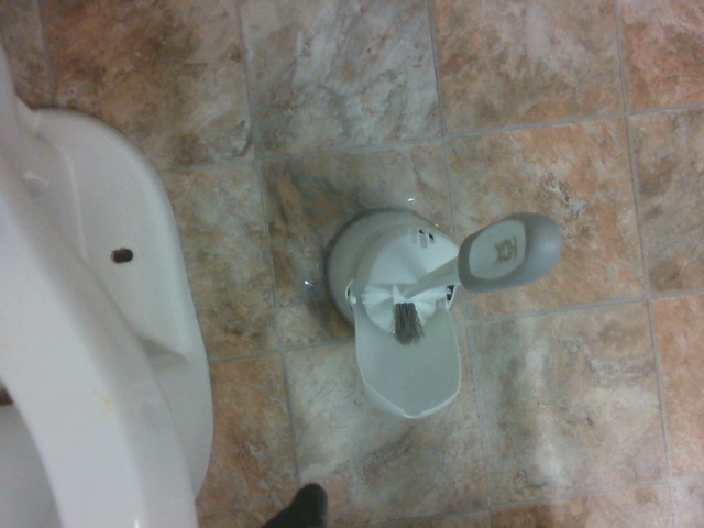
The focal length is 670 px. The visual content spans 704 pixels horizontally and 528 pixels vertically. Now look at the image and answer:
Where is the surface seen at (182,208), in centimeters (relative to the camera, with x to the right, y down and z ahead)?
(-17.7, -5.0, 69.0)

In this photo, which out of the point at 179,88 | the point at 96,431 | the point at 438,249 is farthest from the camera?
the point at 179,88

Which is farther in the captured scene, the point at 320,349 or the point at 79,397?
the point at 320,349

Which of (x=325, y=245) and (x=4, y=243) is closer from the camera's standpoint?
(x=4, y=243)

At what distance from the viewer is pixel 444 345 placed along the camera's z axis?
1.960ft

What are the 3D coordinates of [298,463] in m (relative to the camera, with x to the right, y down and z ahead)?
(-0.057, 0.216, 0.700)

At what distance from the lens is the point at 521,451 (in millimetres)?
715

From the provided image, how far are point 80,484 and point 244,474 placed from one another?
15.67 inches

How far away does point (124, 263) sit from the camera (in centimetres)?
66.8

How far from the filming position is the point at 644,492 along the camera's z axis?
0.72 m

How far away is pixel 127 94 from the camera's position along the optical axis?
0.68 metres

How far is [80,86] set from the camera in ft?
2.23

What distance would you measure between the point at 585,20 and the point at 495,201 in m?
0.21

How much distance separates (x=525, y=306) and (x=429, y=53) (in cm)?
28.6

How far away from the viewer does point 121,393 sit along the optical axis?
330mm

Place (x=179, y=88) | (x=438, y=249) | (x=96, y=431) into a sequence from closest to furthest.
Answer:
(x=96, y=431) → (x=438, y=249) → (x=179, y=88)

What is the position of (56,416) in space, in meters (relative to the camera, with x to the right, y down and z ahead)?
(-0.141, 0.076, 0.320)

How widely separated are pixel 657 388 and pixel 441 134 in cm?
35.9

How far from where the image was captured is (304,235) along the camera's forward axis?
0.70 m

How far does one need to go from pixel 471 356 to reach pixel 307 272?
0.20 meters

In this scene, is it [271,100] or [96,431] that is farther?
[271,100]

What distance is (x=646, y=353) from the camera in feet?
2.37

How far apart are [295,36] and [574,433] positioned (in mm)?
513
